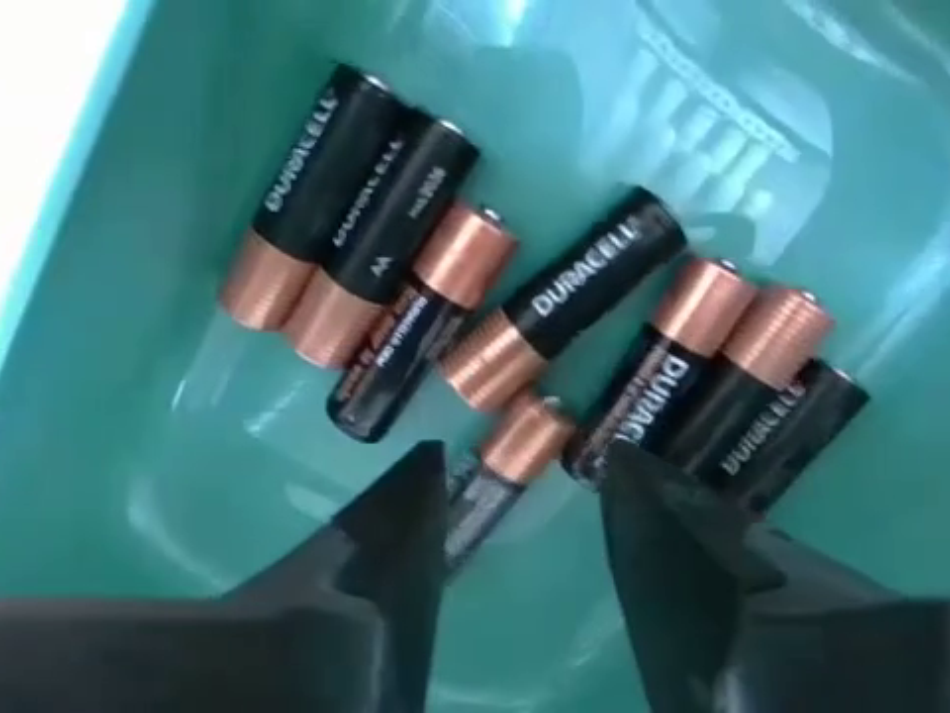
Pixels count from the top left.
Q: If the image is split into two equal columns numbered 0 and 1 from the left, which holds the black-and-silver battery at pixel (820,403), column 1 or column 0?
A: column 1
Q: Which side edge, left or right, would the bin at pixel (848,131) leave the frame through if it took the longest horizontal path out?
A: left
